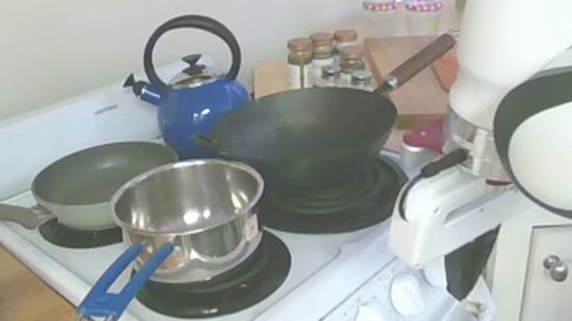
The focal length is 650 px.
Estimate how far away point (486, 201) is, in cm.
56.4
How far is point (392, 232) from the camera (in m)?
0.56
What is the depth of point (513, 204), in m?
0.59
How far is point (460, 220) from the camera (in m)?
0.56
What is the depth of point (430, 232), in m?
0.54
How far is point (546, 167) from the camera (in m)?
0.39
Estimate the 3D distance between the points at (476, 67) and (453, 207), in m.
0.12
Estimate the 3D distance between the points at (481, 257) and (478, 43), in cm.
24.0
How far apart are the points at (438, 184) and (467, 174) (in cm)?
2.9
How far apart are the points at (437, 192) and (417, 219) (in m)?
0.03
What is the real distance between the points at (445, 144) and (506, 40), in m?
0.12
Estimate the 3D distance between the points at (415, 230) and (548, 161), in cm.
16.6
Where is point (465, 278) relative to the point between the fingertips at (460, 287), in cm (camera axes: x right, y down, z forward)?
-0.5, -1.6, -2.9
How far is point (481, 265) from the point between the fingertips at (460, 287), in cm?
3.8
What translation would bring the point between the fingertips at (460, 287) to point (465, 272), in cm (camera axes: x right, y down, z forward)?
-0.7, -2.4, -3.5
